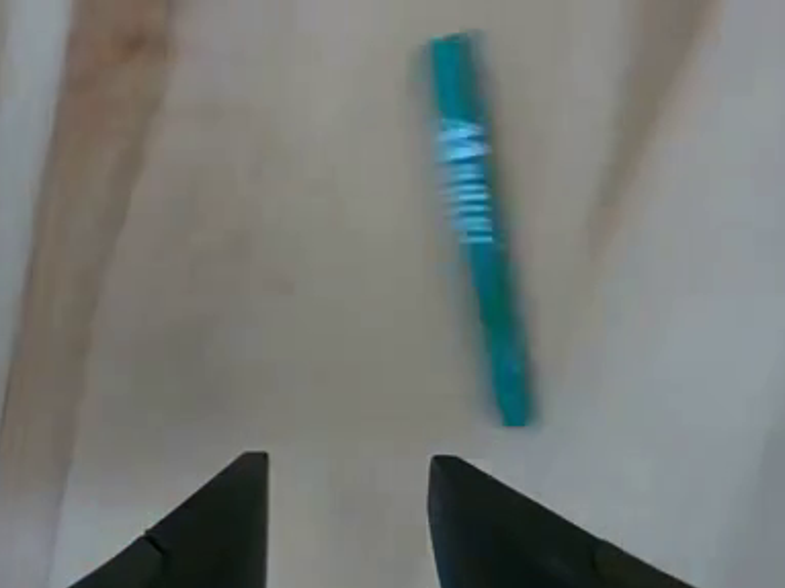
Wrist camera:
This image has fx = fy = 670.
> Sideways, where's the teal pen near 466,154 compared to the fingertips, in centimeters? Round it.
Right by 2 centimeters.
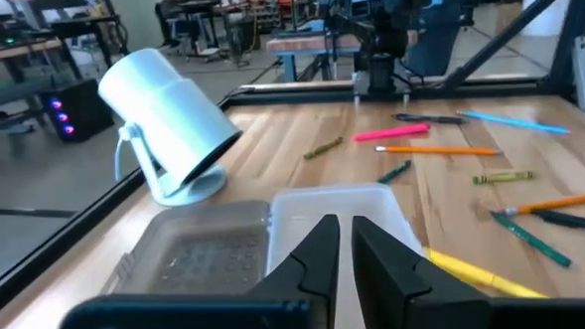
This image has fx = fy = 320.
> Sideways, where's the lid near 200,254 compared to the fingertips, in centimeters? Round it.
Left by 14 centimeters.
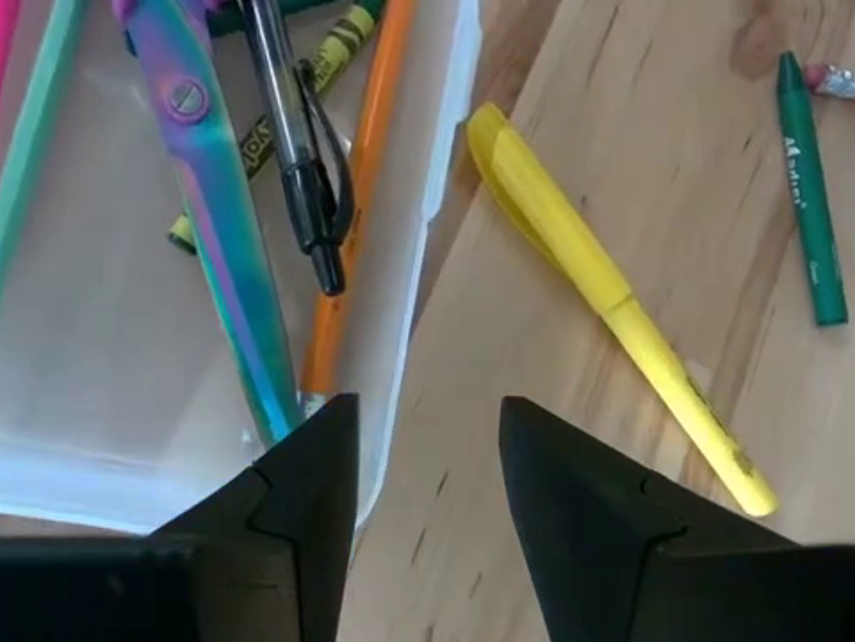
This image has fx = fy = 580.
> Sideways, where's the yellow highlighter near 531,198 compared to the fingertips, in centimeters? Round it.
Right by 3 centimeters.
